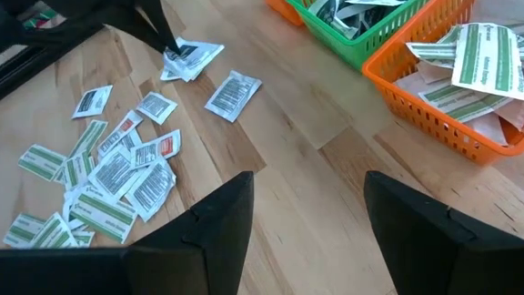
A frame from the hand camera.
How far to the left or right of where the gripper is pointing is the green strip at (99, 204)? Tell me briefly. Answer: For the green strip at (99, 204): 8.3 in left.
In the left-right direction, how far is the orange basket at (445, 12) from the fingers? Tell me briefly. Answer: Best guess: 4.8 in right.
wrist view, fingers at the green strip at (99, 204), up or down? Tell me briefly. Answer: Needs to go down.
From the wrist camera view, how far is the white printed packet at (236, 90) from the fingertips? Answer in a sentence. Answer: I estimate 9.4 in.
What forward advance puts the fingertips level with the orange basket at (445, 12)? Tell me briefly. Answer: 6.5 in ahead.
